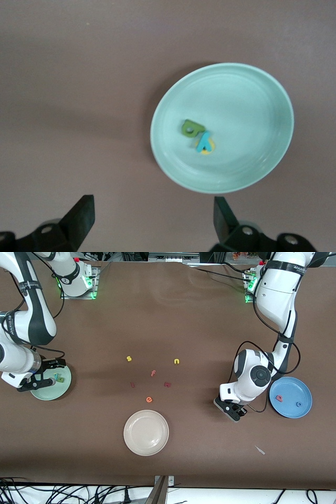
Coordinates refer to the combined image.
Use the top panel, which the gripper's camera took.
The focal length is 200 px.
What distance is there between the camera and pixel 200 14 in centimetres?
24.9

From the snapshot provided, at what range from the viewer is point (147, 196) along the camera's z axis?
0.358 metres

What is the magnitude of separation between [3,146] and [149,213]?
26.4 centimetres

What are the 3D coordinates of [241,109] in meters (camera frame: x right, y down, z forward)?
(0.103, -0.025, 0.292)

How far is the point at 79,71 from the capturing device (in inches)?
10.77

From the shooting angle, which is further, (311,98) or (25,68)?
(311,98)

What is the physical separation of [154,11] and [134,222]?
1.149ft

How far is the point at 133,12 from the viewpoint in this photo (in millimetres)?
248

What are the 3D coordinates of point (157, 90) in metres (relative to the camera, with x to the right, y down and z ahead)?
(-0.017, -0.050, 0.285)

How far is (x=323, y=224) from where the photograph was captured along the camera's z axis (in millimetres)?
387

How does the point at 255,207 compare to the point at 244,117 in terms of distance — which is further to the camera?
the point at 255,207

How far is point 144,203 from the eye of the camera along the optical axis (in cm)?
36.4

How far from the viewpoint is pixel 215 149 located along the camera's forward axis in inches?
12.48

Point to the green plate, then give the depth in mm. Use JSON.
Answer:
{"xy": [252, 105], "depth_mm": 288}

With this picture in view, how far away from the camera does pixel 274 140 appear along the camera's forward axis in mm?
299

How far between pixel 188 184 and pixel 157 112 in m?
0.131

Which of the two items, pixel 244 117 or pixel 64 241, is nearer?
pixel 64 241

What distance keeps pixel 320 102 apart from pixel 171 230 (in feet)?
1.097
